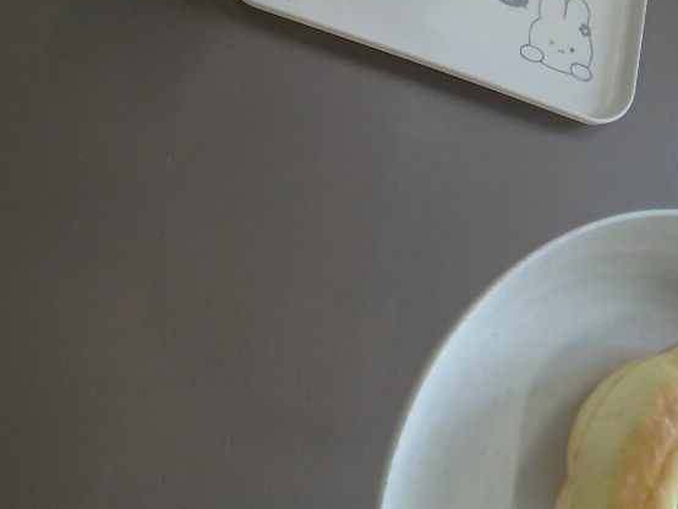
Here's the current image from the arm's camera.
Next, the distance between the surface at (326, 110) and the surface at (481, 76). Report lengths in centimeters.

11.3 cm

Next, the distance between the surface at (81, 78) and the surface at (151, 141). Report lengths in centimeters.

5.2 cm

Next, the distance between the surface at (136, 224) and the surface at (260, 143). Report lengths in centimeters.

8.8 cm

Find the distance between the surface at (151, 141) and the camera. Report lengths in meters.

0.332 m

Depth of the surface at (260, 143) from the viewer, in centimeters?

34.9 cm

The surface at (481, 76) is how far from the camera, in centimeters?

39.0 cm

